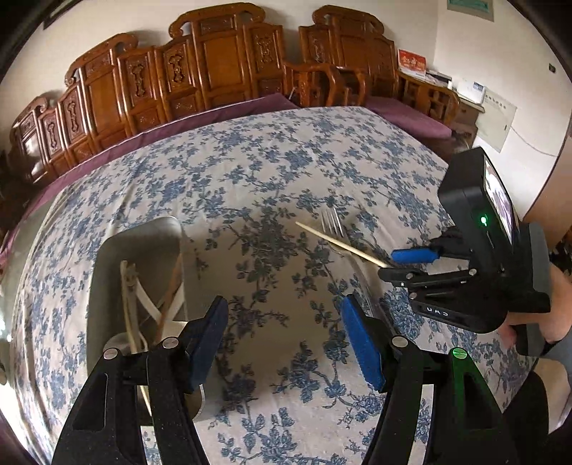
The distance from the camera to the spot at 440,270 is 23 cm.
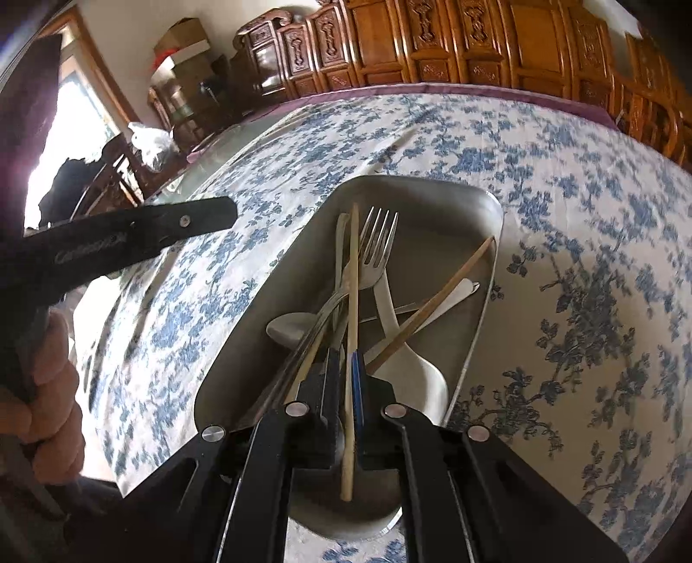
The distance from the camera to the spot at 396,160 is 29 cm.
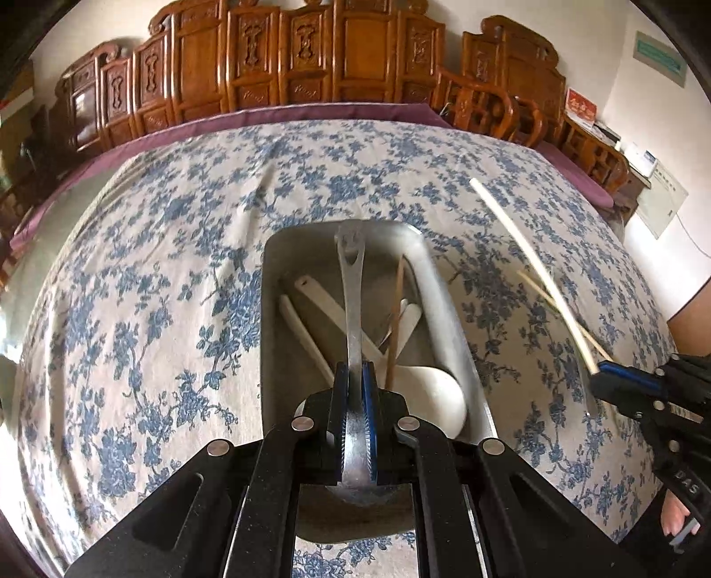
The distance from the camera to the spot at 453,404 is 16 cm.
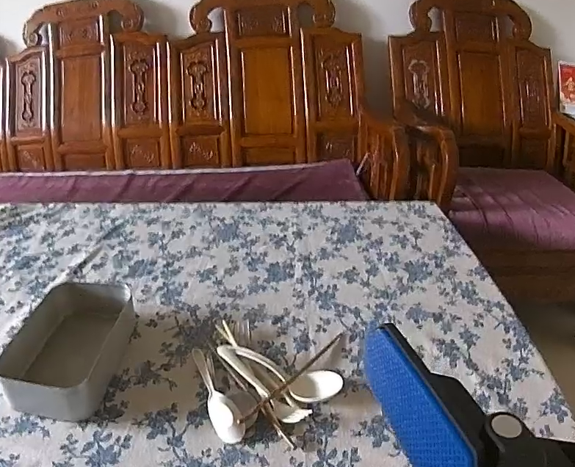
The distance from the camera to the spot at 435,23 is 150 cm.
